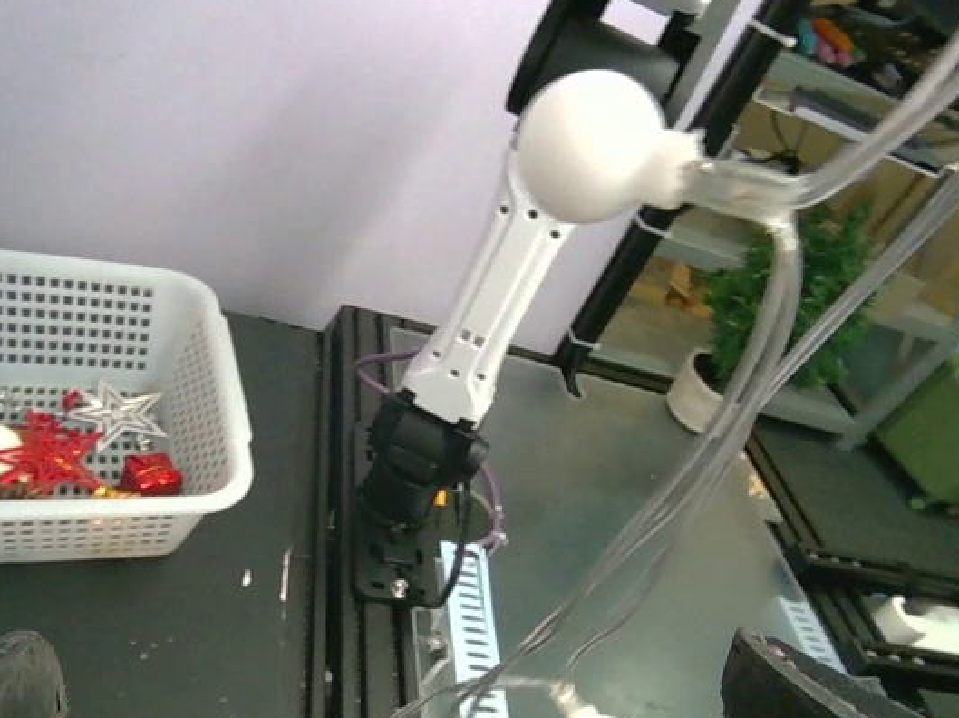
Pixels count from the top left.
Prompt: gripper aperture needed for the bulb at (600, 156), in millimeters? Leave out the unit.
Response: 82

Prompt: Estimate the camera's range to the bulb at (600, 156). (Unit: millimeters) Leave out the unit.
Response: 381

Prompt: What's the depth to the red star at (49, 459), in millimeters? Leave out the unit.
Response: 535

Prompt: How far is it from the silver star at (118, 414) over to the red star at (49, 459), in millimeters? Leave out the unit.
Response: 77

